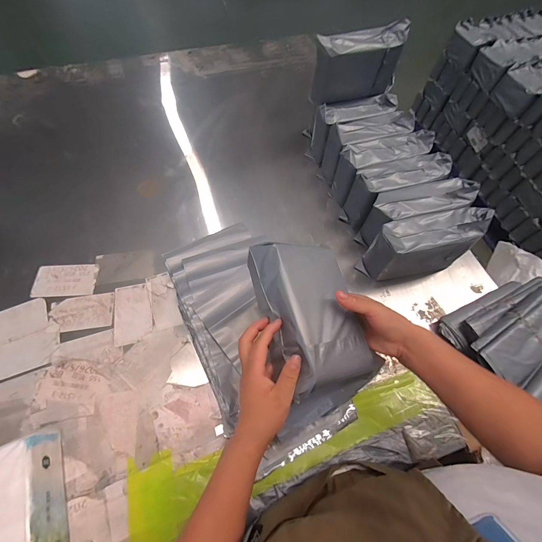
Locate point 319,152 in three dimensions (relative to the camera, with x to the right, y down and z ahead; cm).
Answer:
(13.6, -32.9, 80.6)

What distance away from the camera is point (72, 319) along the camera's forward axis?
2.004ft

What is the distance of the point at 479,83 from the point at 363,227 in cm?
129.7

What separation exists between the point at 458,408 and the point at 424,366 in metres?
0.058

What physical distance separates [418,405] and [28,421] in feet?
2.353

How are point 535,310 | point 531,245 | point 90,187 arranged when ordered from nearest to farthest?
1. point 535,310
2. point 90,187
3. point 531,245

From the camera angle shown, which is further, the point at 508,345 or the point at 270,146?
the point at 270,146

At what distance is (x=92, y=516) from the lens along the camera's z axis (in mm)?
464

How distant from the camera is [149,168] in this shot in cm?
81.6

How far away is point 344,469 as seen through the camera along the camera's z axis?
0.423 meters

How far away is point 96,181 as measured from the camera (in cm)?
79.7

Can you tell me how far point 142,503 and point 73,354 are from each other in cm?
30.0

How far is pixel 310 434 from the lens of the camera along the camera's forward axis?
1.636 ft

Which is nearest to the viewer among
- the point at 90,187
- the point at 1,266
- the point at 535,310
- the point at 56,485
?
the point at 56,485

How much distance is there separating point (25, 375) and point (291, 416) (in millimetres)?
522

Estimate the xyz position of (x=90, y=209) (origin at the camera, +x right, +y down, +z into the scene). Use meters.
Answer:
(-0.464, -0.158, 0.744)

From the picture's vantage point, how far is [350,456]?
496 mm

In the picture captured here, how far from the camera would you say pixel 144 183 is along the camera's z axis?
0.785m

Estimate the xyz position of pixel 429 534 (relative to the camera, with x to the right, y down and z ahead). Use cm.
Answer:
(11.2, 18.6, 20.5)

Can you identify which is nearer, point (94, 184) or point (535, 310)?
point (535, 310)

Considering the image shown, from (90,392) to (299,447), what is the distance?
399 mm

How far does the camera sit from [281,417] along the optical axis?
0.339 metres
